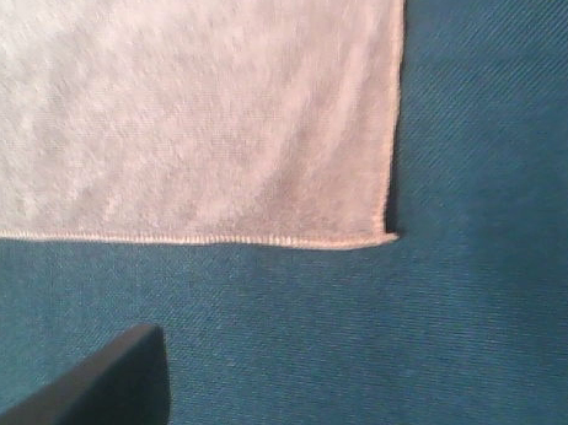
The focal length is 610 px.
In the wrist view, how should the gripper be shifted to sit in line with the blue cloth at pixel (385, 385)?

right 8 millimeters, down 84 millimeters

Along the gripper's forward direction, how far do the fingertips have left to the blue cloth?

around 105 millimeters

